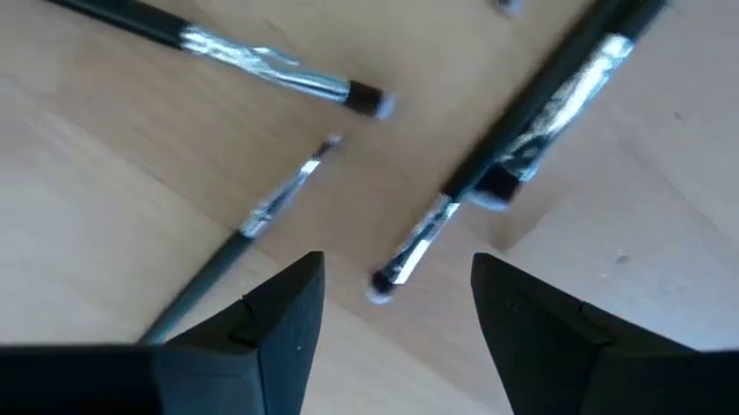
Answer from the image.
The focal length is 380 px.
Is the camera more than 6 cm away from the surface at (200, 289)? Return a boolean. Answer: true
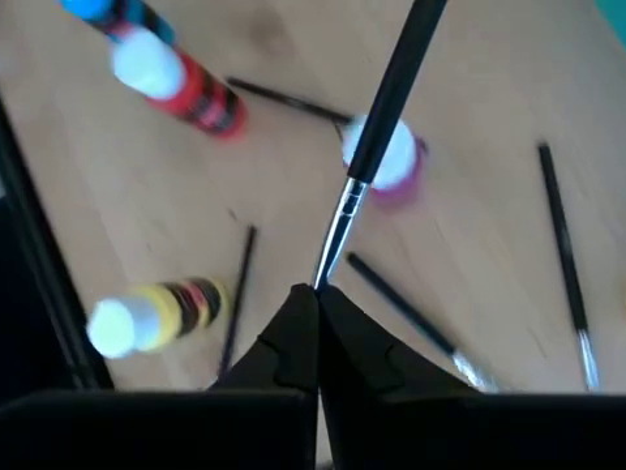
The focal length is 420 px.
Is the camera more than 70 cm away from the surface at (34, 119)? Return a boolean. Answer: false
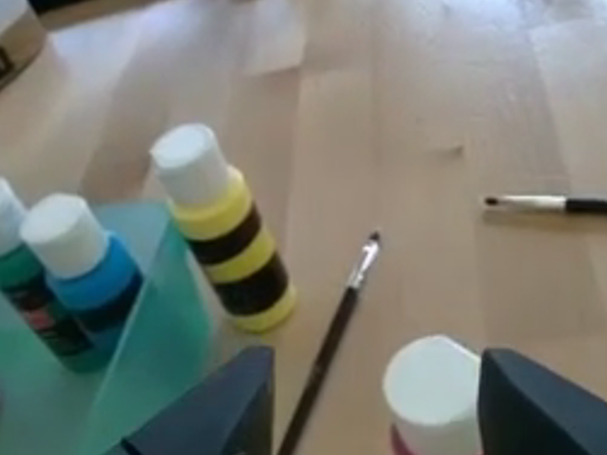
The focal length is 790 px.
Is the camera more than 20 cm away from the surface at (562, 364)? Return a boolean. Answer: true
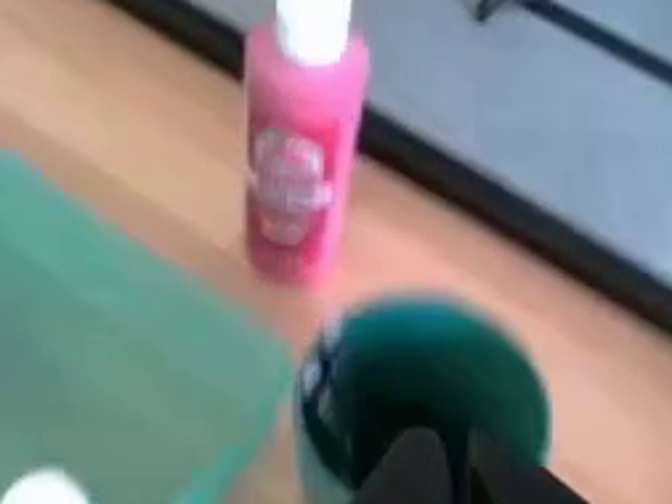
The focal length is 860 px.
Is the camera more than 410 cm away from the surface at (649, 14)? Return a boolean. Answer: false
